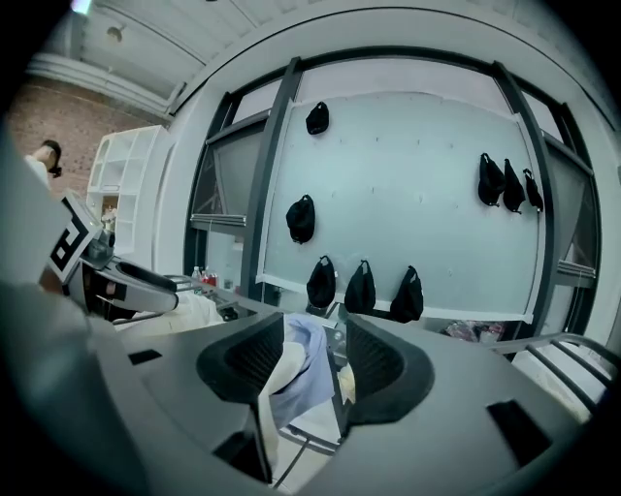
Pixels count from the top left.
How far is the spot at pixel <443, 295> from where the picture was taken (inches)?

19.8 in

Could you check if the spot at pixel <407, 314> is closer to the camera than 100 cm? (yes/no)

yes

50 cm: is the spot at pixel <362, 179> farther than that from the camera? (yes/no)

yes

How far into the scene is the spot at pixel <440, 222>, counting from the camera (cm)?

52.3 cm

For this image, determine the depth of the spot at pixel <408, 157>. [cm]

57.0 cm

